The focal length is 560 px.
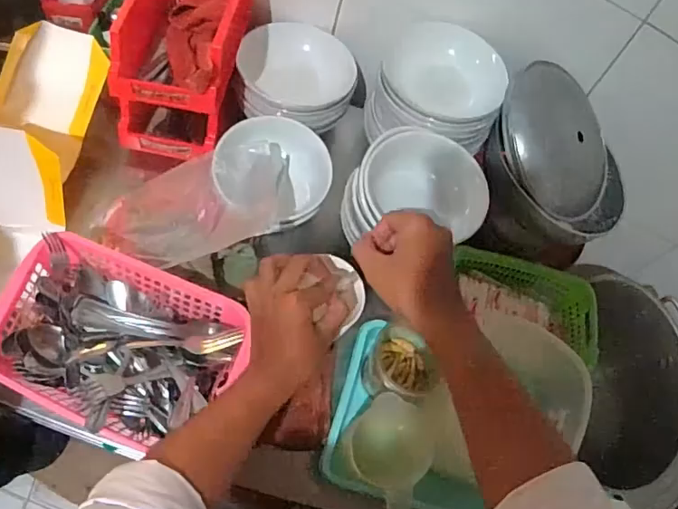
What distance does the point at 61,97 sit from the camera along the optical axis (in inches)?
27.17

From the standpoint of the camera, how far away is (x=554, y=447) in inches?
15.20

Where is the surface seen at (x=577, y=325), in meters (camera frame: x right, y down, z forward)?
(0.361, 0.098, 0.779)

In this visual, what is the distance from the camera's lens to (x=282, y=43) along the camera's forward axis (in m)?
0.790

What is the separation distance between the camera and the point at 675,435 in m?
0.880

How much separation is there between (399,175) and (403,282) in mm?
269

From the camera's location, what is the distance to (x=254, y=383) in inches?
19.93

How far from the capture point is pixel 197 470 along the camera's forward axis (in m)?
0.425

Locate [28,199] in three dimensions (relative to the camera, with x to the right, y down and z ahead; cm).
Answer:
(-37.6, -7.3, 60.8)

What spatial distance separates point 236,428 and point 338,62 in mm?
552

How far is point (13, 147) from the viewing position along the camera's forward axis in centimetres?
55.5

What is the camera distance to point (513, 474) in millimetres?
393

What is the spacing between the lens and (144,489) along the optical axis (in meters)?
0.364

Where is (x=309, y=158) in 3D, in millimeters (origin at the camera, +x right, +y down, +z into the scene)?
(-38, -128, 746)
